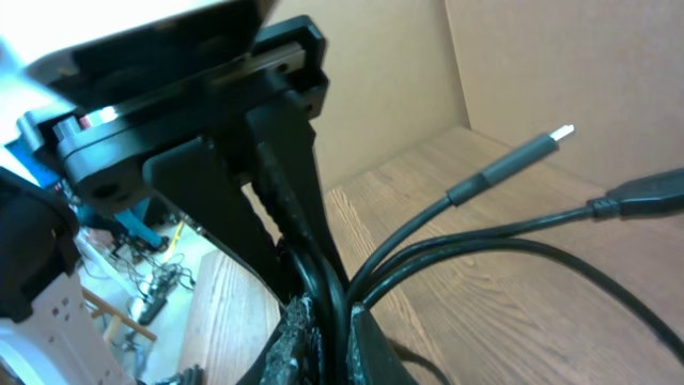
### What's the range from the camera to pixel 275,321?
Depth: 627 millimetres.

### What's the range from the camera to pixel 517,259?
Depth: 525 millimetres.

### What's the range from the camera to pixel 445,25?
Depth: 864 millimetres.

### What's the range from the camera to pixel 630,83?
Depth: 457 millimetres.

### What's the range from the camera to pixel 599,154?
Depth: 555 millimetres.

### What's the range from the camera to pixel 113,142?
Depth: 103 millimetres.

